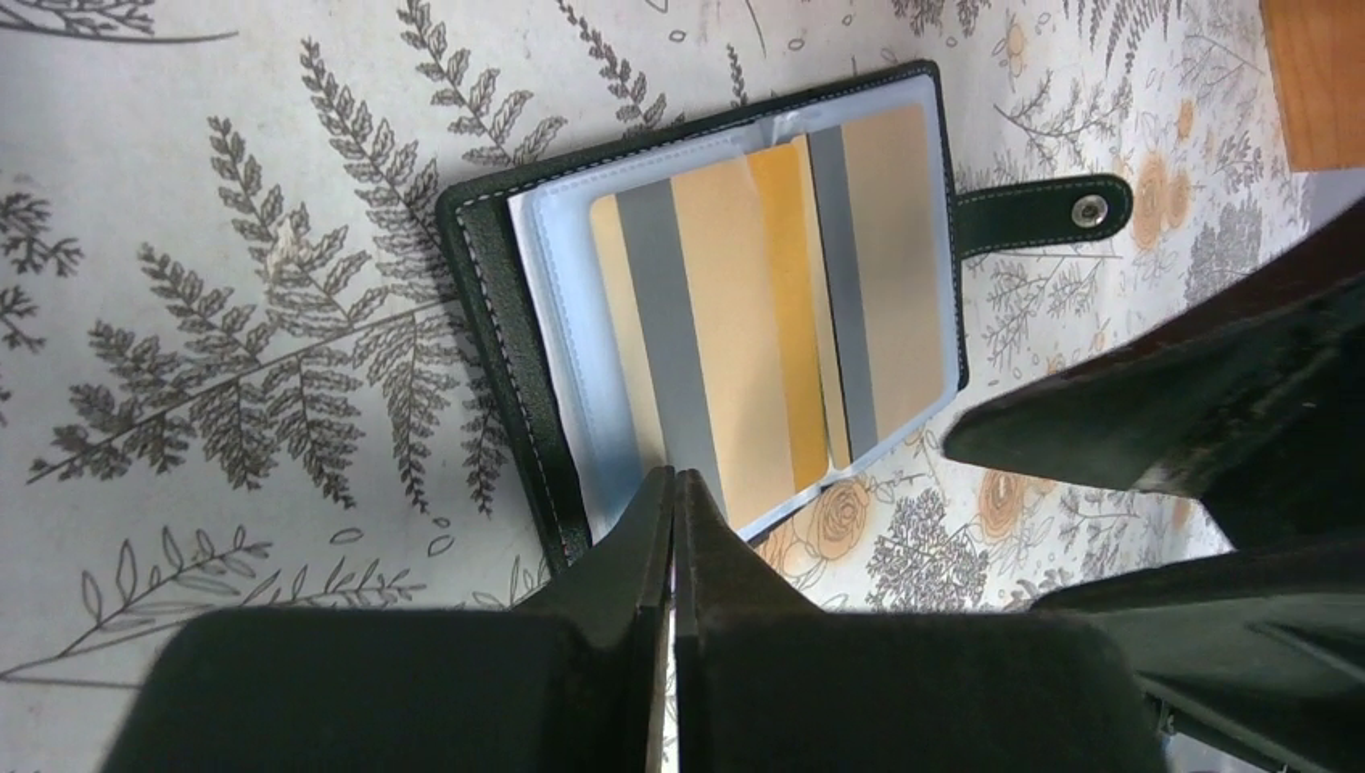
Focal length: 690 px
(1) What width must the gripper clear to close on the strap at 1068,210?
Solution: 1.9 centimetres
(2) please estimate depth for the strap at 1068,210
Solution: 20.5 centimetres
